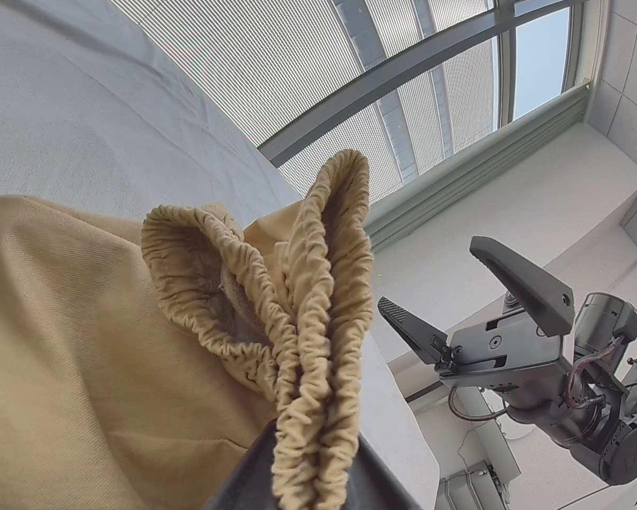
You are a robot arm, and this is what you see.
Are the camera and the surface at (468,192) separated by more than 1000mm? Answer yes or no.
Yes

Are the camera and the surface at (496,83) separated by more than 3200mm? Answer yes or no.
No

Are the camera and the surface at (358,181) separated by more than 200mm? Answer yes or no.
No

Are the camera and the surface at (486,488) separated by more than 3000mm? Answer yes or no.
No

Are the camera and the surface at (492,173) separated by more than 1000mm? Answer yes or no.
Yes

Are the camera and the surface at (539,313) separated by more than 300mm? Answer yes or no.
No

